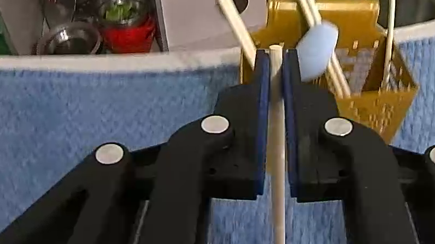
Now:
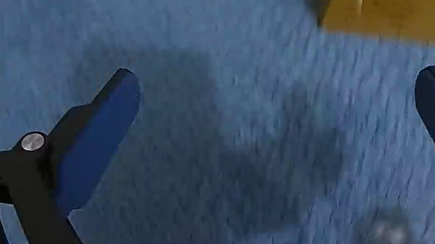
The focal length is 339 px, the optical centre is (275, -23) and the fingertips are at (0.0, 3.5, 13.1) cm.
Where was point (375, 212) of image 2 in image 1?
out of view
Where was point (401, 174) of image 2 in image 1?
out of view
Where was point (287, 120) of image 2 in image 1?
[221, 237]
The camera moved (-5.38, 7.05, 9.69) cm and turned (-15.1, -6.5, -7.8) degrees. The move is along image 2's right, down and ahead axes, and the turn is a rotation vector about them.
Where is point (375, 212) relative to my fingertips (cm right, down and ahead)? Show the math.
In image 1: out of view, so can't triangulate
Depth ~ 15.8 cm
Right of the camera ~ 6.0 cm
Down from the camera ~ 13.9 cm
From the fingertips = (right, down, depth) - fingertips = (6.0, 13.9, 15.8) - (0.0, 3.5, 13.1) = (6.0, 10.4, 2.7) cm
Between the fingers? no
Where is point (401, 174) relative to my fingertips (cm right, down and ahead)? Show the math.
In image 1: out of view, so can't triangulate
Depth ~ 17.6 cm
Right of the camera ~ 8.0 cm
Down from the camera ~ 12.5 cm
From the fingertips = (right, down, depth) - fingertips = (8.0, 12.5, 17.6) - (0.0, 3.5, 13.1) = (8.0, 9.0, 4.5) cm
Between the fingers? no
